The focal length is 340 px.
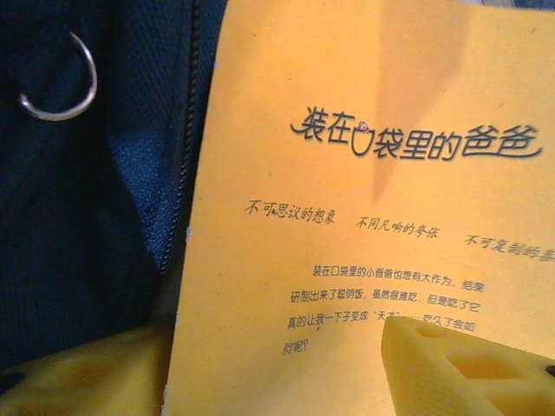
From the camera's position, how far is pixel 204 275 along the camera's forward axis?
82 mm

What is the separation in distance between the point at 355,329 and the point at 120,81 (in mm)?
102

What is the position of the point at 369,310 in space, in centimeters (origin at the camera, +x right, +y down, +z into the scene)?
(3.2, 3.6, 12.0)

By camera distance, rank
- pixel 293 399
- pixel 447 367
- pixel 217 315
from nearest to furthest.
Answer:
1. pixel 447 367
2. pixel 217 315
3. pixel 293 399

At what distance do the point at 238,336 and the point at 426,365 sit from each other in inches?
1.84

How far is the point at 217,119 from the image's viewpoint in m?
0.081

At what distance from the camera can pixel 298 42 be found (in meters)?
0.089

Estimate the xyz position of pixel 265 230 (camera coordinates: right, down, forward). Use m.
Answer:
(-0.003, 0.006, 0.092)

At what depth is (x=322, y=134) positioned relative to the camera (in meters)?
0.098

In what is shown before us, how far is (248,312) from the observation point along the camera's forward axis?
9.2cm

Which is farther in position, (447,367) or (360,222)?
(360,222)

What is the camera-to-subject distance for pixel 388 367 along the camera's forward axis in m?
0.090

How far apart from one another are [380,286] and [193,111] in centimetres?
8.7

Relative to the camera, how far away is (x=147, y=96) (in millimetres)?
73

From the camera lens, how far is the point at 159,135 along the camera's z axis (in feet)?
0.252

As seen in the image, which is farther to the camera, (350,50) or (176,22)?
(350,50)

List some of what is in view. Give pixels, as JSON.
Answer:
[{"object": "metal ring", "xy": [61, 82]}]

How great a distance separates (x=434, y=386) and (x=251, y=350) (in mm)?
48
